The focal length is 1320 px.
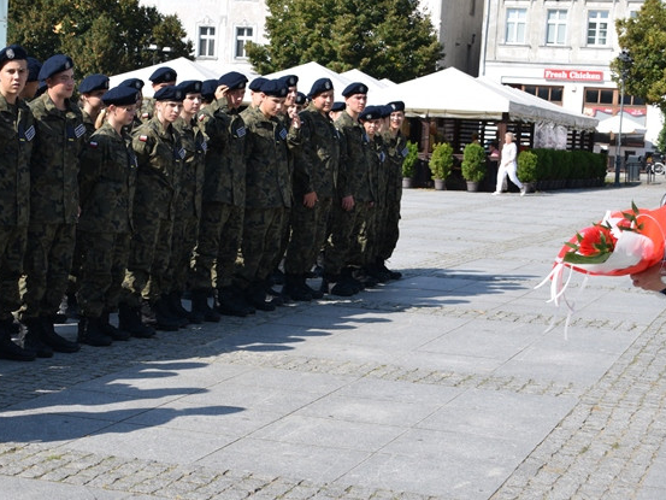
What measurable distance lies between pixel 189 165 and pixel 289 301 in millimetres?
2464

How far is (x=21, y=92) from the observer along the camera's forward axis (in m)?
8.25

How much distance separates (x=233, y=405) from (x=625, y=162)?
4703 cm

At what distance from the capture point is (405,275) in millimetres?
15231

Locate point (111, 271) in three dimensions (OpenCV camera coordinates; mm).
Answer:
(-1619, 158, 9544)

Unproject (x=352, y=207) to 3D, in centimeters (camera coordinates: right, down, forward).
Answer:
(19, -41, 1295)

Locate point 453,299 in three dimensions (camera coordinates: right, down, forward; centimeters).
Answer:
(120, 49, 1321)

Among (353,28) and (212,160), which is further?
(353,28)

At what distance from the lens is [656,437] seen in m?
7.43

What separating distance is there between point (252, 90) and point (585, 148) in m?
37.4

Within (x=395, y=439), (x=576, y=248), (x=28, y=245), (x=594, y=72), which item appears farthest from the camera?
(x=594, y=72)

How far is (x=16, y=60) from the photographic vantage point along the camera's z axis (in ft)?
26.7

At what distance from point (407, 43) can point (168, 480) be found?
51.0m

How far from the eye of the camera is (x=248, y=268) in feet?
37.6

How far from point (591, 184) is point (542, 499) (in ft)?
127

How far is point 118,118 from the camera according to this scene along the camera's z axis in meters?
9.57

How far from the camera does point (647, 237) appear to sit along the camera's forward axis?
167 inches

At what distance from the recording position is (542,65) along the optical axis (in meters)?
66.1

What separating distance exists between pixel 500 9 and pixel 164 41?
19.1 meters

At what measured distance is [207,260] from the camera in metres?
10.9

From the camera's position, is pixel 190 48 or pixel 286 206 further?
pixel 190 48

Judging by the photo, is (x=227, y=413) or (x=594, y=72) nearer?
(x=227, y=413)

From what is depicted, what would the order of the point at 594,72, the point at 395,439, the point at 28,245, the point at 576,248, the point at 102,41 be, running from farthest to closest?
the point at 594,72 > the point at 102,41 > the point at 28,245 > the point at 395,439 > the point at 576,248
